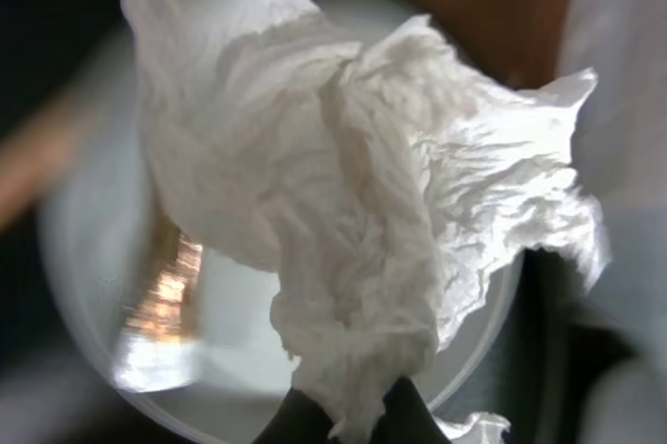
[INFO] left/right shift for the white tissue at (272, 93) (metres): 0.024 to the left
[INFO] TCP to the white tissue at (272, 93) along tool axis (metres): 0.061
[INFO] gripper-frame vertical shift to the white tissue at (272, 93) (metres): 0.044 up
